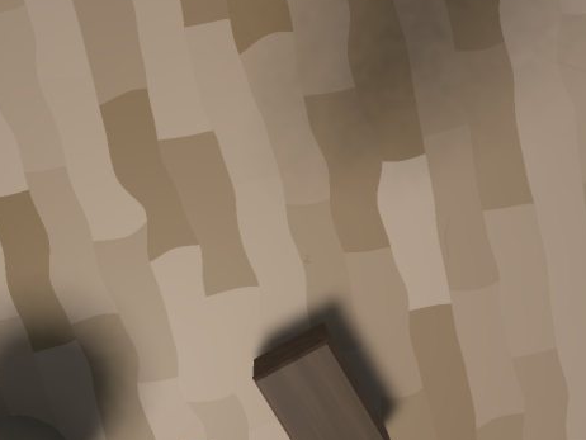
The estimated depth of the block located at column 321, row 401 from the camera is 0.252 m.
Relative to the camera, the spot at pixel column 520, row 109 sits at a depth of 0.252 m.
The camera is separated from the spot at pixel column 184, row 93 by 0.244 m.
